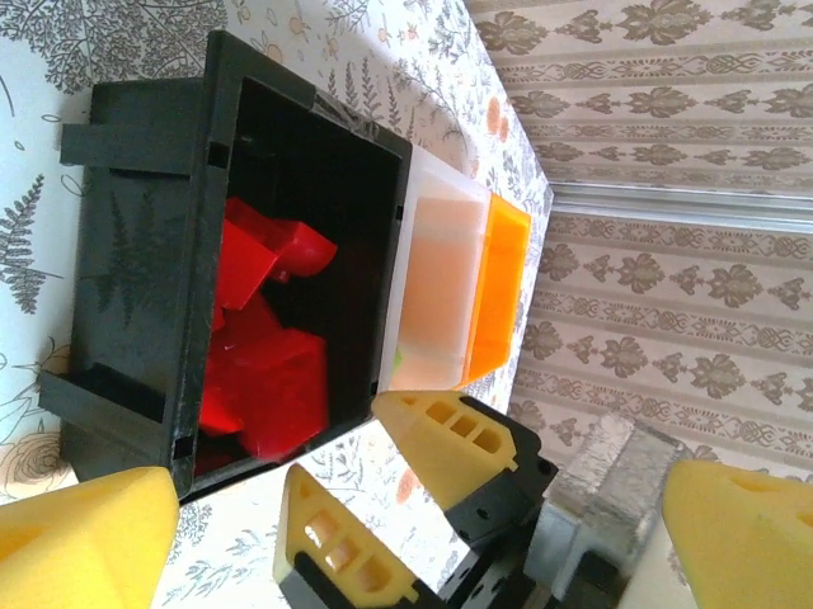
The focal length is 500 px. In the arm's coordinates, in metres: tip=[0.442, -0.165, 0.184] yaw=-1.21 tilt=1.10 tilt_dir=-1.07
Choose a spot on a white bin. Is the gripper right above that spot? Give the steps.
White bin: at (443, 278)
Spot straight below the gripper: left of the image
Error right in the image ≈ 0.235 m
Error up in the image ≈ -0.029 m
Image right, in the arm's axes = (cos(yaw), sin(yaw)) = (cos(-1.21), sin(-1.21)) = (0.353, -0.936)
Image up, in the arm's axes = (-sin(yaw), cos(yaw)) = (0.936, 0.353)
Move = error right × image right + error up × image up = 0.235 × (0.353, -0.936) + (-0.029) × (0.936, 0.353) = (0.056, -0.230) m
Goal = tip + move = (0.442, -0.165) + (0.056, -0.230) = (0.498, -0.395) m
Length of the move = √(0.056² + (-0.230)²) = 0.237 m
Lined up (within 0.02 m)? 0.237 ≥ 0.02, so no
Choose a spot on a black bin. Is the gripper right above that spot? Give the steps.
Black bin: at (134, 278)
Spot straight below the gripper: left of the image
Error right in the image ≈ 0.030 m
Error up in the image ≈ 0.021 m
Image right, in the arm's axes = (cos(yaw), sin(yaw)) = (cos(-1.21), sin(-1.21)) = (0.353, -0.936)
Image up, in the arm's axes = (-sin(yaw), cos(yaw)) = (0.936, 0.353)
Move = error right × image right + error up × image up = 0.030 × (0.353, -0.936) + 0.021 × (0.936, 0.353) = (0.030, -0.021) m
Goal = tip + move = (0.442, -0.165) + (0.030, -0.021) = (0.472, -0.186) m
Length of the move = √(0.030² + (-0.021)²) = 0.037 m
Lined up (within 0.02 m)? 0.037 ≥ 0.02, so no
